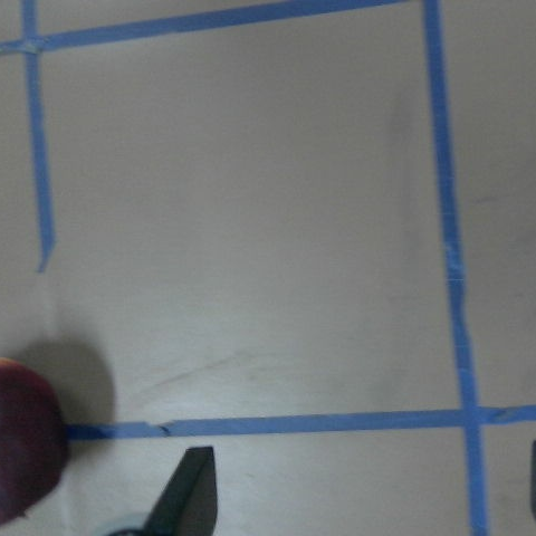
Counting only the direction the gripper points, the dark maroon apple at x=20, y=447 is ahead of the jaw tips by 0.116 m.
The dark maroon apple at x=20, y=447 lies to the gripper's left.
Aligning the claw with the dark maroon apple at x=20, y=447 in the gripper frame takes 0.182 m to the left and 0.053 m down.
